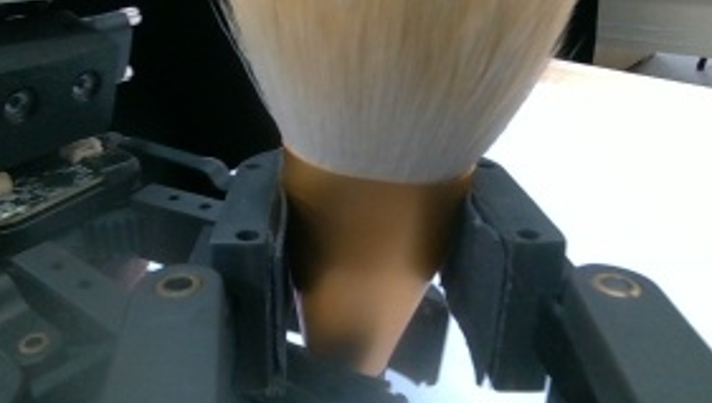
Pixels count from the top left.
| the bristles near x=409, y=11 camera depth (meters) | 0.062 |
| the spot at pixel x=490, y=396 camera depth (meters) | 0.259 |
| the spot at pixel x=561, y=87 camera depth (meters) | 0.506 |
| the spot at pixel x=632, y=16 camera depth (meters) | 1.537 |
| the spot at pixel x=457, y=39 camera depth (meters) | 0.065 |
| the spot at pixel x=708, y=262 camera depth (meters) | 0.298 |
